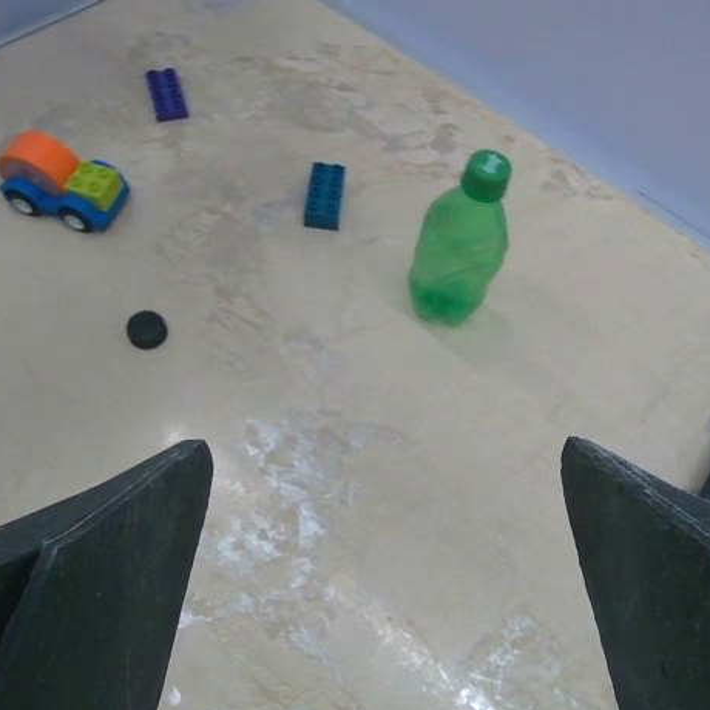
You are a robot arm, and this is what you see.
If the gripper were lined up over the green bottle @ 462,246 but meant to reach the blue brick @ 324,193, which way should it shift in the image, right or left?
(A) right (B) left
(B) left
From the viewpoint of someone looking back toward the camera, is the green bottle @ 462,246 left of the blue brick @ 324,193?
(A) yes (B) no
(A) yes
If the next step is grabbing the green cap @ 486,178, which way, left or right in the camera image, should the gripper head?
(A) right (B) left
(A) right
